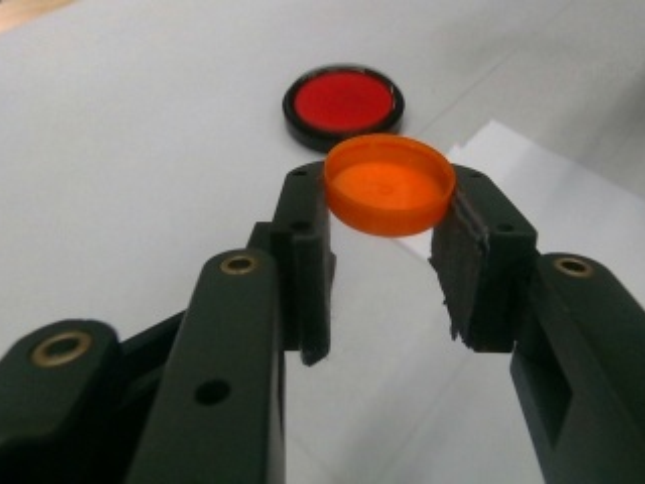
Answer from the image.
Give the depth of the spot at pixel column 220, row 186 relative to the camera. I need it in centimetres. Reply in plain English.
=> From the lens, the spot at pixel column 220, row 186 is about 23.0 centimetres away.
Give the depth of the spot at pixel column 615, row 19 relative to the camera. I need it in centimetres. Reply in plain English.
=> From the lens, the spot at pixel column 615, row 19 is about 31.1 centimetres away.
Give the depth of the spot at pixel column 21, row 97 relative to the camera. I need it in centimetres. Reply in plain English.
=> From the lens, the spot at pixel column 21, row 97 is about 28.3 centimetres away.
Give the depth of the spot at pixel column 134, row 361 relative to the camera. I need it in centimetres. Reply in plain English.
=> From the lens, the spot at pixel column 134, row 361 is about 7.1 centimetres away.
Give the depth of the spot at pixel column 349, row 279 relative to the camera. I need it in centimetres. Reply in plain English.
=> From the lens, the spot at pixel column 349, row 279 is about 19.2 centimetres away.
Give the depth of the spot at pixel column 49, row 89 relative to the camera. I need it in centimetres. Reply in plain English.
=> From the lens, the spot at pixel column 49, row 89 is about 28.7 centimetres away.
